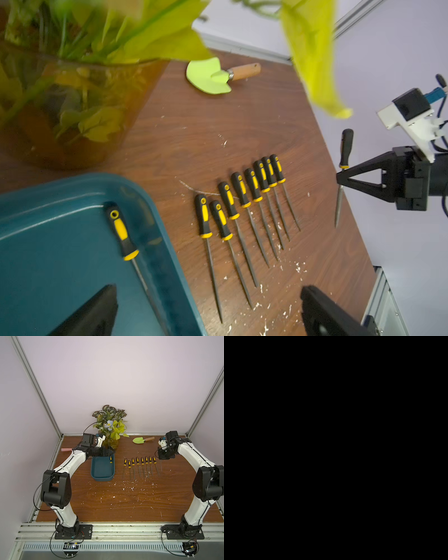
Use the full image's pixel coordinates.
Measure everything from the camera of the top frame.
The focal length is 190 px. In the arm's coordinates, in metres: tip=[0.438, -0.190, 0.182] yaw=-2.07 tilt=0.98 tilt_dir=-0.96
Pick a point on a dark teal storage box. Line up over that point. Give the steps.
Dark teal storage box: pixel (24, 255)
Where the gripper would land: (131, 273)
Gap right in the image ≈ -0.097 m
Gap up in the image ≈ 0.018 m
Image right, in the arm's axes = (cos(yaw), sin(yaw)) = (cos(-2.07), sin(-2.07)) = (-0.479, -0.878)
Image up, in the arm's axes = (-sin(yaw), cos(yaw)) = (0.878, -0.479)
Move = gap right × image right + gap up × image up = -0.097 × (-0.479, -0.878) + 0.018 × (0.878, -0.479) = (0.062, 0.077) m
Goal = tip + move = (0.438, -0.190) + (0.062, 0.077) = (0.500, -0.113) m
Length of the move = √(0.062² + 0.077²) = 0.099 m
Lined up to begin with (within 0.02 m)? 0.099 ≥ 0.02, so no
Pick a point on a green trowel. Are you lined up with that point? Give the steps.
Green trowel: pixel (213, 77)
Where the gripper would land: (131, 273)
Gap right in the image ≈ 0.113 m
Gap up in the image ≈ 0.337 m
Image right, in the arm's axes = (cos(yaw), sin(yaw)) = (cos(-2.07), sin(-2.07)) = (-0.479, -0.878)
Image up, in the arm's axes = (-sin(yaw), cos(yaw)) = (0.878, -0.479)
Move = gap right × image right + gap up × image up = 0.113 × (-0.479, -0.878) + 0.337 × (0.878, -0.479) = (0.242, -0.261) m
Goal = tip + move = (0.438, -0.190) + (0.242, -0.261) = (0.680, -0.451) m
Length of the move = √(0.242² + (-0.261)²) = 0.356 m
Lined up (within 0.02 m)? 0.356 ≥ 0.02, so no
